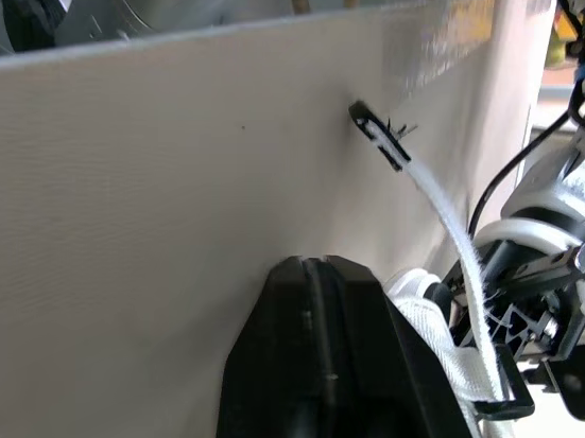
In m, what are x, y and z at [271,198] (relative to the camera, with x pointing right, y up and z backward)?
(-0.005, 0.004, -0.090)

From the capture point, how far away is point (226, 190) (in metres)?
0.079

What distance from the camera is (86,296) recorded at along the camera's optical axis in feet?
0.207

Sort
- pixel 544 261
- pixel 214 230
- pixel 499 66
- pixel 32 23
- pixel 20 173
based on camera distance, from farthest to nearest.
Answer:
pixel 32 23 > pixel 499 66 > pixel 544 261 > pixel 214 230 > pixel 20 173

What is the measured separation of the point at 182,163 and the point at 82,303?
0.027 metres

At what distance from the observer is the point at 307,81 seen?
0.093 meters

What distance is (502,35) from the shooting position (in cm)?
25.0

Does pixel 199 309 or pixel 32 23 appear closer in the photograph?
pixel 199 309

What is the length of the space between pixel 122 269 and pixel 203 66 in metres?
0.036

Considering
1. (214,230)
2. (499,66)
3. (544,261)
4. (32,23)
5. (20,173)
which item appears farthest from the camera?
(32,23)

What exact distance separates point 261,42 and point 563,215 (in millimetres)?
168

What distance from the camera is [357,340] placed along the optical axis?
65 millimetres

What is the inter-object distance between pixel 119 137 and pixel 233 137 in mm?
23

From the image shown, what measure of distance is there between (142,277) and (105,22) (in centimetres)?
36.5

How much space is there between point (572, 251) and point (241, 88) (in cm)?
14.3

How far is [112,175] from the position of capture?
0.197 feet

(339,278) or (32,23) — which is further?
(32,23)

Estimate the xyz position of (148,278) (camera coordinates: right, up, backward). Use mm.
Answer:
(-25, -10, -71)

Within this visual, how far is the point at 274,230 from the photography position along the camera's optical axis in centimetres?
9.3

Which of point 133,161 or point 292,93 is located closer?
point 133,161

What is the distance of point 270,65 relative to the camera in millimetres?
82

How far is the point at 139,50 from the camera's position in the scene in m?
0.060

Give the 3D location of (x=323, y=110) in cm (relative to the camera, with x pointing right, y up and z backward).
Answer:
(0.7, 2.6, -10.1)
